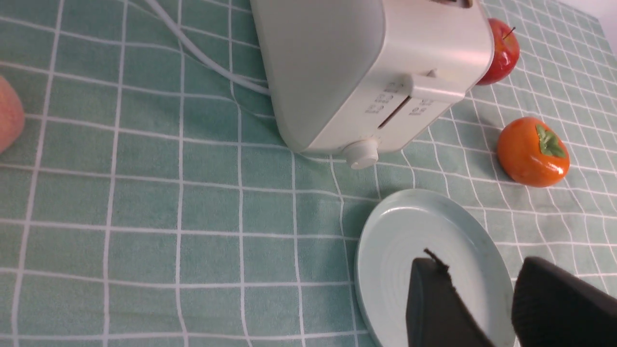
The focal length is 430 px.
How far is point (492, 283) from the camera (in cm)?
45.4
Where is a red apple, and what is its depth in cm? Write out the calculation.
Position in the image: (506, 56)
Edges: (496, 81), (506, 24)
Apparent span = √((506 − 496)² + (81 − 24)²) = 58 px
Physical span ≈ 7.7 cm
Distance from the camera = focal length × physical span ÷ apparent span = 430 × 7.7 ÷ 58 = 57.1 cm
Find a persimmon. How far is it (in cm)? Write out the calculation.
Position in the image: (532, 152)
Edges: (505, 127), (558, 181)
Apparent span = √((558 − 505)² + (181 − 127)²) = 76 px
Physical span ≈ 8.9 cm
Distance from the camera = focal length × physical span ÷ apparent span = 430 × 8.9 ÷ 76 = 50.4 cm
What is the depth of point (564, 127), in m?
0.69
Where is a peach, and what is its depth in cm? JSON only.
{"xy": [11, 111], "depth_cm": 26.0}
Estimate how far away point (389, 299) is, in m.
0.39
